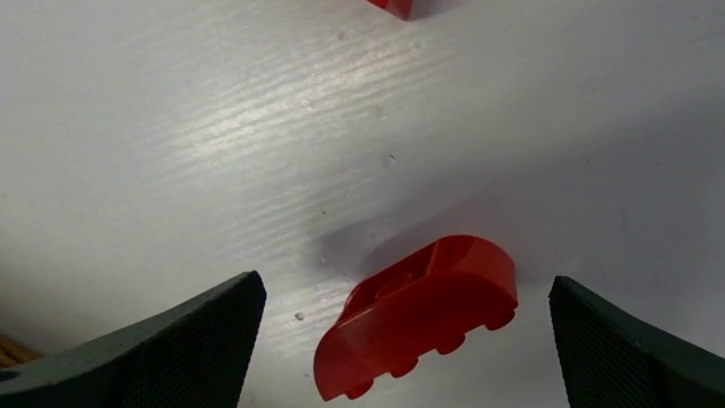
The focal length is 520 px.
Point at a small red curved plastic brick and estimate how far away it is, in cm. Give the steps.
Position in the image: (419, 314)
Edge pixels: (314, 361), (511, 262)
Size in the image = √((511 − 314)² + (361 − 262)²) = 220 px
Physical size ≈ 6.4 cm
Depth = focal length × physical size ÷ size in the image = 520 × 6.4 ÷ 220 = 15.1 cm
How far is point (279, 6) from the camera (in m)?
0.150
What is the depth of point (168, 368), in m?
0.098
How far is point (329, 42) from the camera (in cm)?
15.1
